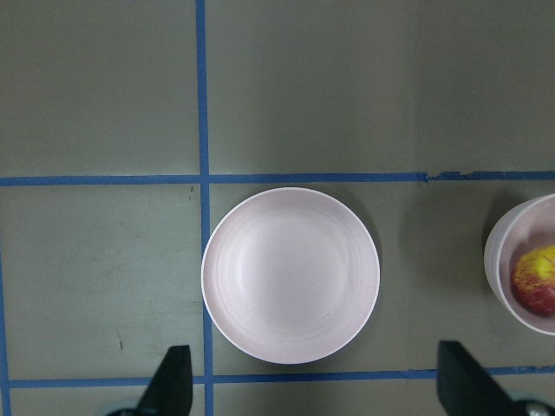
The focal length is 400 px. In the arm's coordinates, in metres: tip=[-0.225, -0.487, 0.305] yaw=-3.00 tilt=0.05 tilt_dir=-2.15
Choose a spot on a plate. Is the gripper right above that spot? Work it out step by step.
Plate: at (290, 274)
Spot straight below the gripper: (282, 239)
Gap right in the picture ≈ 0.009 m
Gap up in the picture ≈ -0.041 m
Picture right, in the arm's axes = (cos(yaw), sin(yaw)) = (cos(-3.00), sin(-3.00)) = (-0.990, -0.141)
Picture up, in the arm's axes = (-sin(yaw), cos(yaw)) = (0.141, -0.990)
Move = gap right * picture right + gap up * picture up = 0.009 * (-0.990, -0.141) + (-0.041) * (0.141, -0.990) = (-0.015, 0.039) m
Goal = tip + move = (-0.225, -0.487) + (-0.015, 0.039) = (-0.240, -0.448) m
Distance to move = sqrt((-0.015)^2 + 0.039^2) = 0.042 m
Lined up (within 0.02 m)? 0.042 >= 0.02, so no
